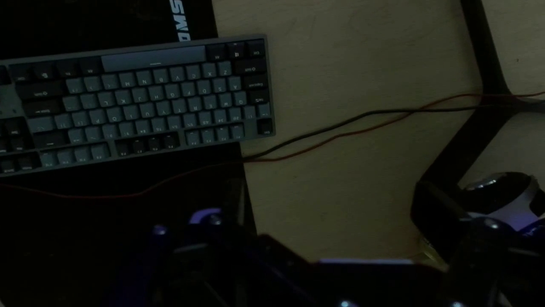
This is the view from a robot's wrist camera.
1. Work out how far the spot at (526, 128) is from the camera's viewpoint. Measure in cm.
54.3 cm
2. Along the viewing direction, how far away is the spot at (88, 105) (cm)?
37.0 cm
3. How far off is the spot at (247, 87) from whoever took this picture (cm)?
39.5 cm
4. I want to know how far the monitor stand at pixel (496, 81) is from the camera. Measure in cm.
46.5 cm
